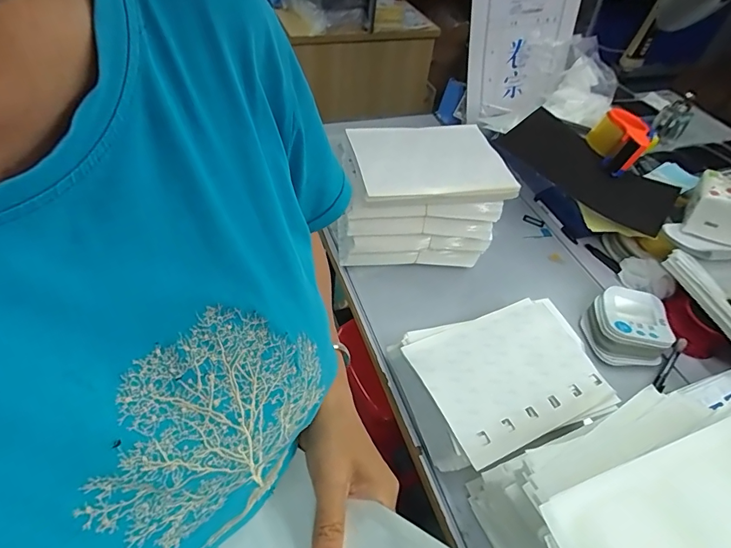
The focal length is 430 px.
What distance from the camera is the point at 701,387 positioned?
1.896 feet

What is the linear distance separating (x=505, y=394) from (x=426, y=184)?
28.7 centimetres

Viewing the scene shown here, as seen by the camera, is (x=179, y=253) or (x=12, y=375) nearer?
(x=12, y=375)

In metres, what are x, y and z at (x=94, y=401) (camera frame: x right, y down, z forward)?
(-0.118, 0.056, 0.188)

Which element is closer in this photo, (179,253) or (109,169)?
(109,169)

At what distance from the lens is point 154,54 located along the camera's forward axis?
19.5cm

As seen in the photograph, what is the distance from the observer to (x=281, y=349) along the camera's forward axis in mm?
250

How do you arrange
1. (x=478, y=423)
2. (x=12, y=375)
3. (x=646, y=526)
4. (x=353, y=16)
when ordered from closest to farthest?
(x=12, y=375), (x=646, y=526), (x=478, y=423), (x=353, y=16)

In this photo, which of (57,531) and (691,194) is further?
(691,194)

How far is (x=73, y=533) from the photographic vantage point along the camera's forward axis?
185 mm

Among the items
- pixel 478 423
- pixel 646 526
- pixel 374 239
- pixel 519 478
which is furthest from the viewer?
pixel 374 239

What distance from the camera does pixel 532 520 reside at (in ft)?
1.240

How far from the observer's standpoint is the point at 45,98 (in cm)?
16.3

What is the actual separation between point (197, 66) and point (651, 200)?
794mm

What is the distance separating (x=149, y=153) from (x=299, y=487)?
253mm

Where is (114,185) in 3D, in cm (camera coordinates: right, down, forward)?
(-10.9, -3.9, 18.7)

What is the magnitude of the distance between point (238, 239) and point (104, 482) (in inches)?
5.06

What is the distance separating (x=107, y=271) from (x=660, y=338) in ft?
2.218

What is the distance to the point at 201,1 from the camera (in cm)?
20.7

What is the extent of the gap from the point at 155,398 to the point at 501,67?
3.068 ft

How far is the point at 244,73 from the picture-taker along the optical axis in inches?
9.12

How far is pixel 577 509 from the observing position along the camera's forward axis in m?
0.336

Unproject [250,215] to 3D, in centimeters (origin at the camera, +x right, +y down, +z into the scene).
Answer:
(-6.5, -3.2, 24.1)
